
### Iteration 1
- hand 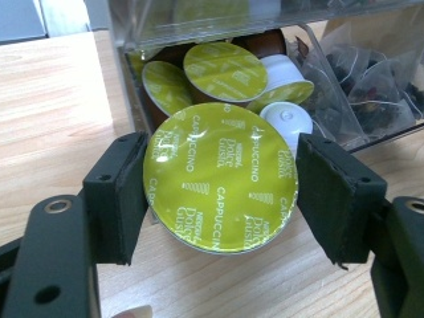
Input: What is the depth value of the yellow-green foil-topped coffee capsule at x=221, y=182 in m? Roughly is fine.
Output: 0.09 m

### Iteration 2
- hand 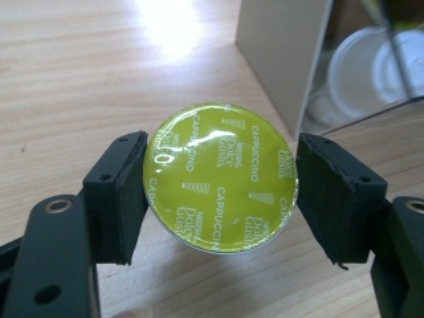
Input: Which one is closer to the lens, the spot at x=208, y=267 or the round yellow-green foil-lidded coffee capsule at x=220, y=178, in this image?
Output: the round yellow-green foil-lidded coffee capsule at x=220, y=178
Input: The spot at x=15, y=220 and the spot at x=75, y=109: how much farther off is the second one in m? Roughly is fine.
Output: 0.05 m
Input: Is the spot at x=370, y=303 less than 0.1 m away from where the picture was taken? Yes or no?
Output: no
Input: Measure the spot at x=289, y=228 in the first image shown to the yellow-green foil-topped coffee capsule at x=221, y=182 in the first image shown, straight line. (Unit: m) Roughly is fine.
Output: 0.16 m

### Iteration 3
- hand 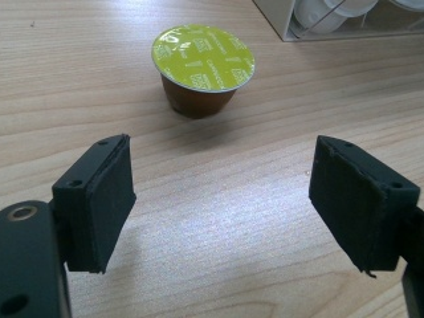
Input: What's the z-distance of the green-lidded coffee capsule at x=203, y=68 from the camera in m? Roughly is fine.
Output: 0.14 m
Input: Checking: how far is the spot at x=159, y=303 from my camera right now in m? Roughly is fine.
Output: 0.11 m
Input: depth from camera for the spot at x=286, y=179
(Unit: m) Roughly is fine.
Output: 0.16 m
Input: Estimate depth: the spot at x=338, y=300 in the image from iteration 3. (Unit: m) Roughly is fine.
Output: 0.13 m
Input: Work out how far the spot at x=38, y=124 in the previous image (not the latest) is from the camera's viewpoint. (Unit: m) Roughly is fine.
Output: 0.20 m
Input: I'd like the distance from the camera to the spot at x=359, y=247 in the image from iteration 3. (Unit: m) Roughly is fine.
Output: 0.08 m
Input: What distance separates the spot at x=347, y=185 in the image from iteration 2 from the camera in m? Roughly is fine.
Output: 0.08 m
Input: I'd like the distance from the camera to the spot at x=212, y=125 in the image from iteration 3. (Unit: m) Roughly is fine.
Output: 0.17 m
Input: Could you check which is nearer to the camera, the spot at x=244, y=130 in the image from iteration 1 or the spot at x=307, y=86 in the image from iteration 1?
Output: the spot at x=244, y=130 in the image from iteration 1
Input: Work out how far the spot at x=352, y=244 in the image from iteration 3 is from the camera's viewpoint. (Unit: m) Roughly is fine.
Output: 0.08 m
